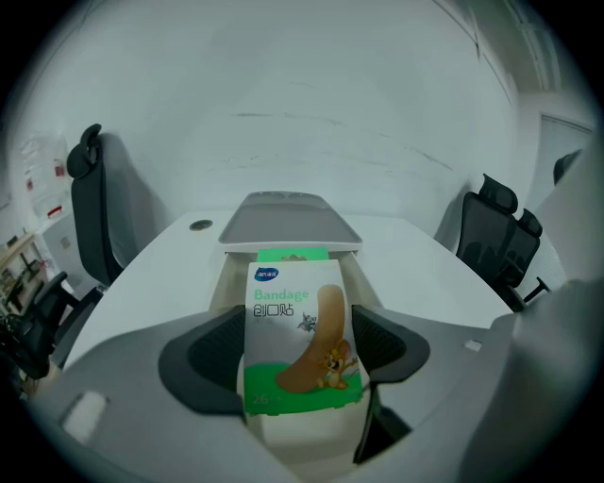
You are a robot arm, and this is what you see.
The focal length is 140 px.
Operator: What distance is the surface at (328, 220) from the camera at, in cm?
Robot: 24.6 cm
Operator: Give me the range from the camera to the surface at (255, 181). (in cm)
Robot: 43.8 cm
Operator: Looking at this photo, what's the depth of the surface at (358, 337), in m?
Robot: 0.074 m
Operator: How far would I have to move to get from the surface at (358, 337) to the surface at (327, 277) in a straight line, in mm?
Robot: 43 mm
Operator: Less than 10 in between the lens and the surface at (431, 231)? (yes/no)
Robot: no
